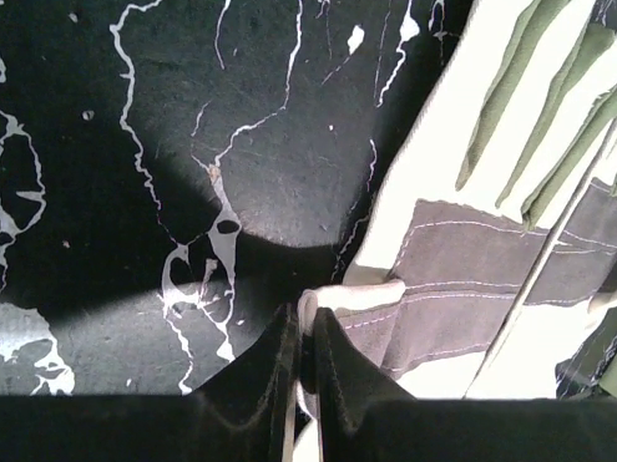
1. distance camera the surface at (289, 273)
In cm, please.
About 16.9 cm
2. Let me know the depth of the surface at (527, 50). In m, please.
About 0.169 m
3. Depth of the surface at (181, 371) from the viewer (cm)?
About 16.0 cm
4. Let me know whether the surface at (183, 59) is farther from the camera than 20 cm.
No
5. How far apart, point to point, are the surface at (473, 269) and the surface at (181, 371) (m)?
About 0.139 m
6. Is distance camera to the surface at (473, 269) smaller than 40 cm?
Yes
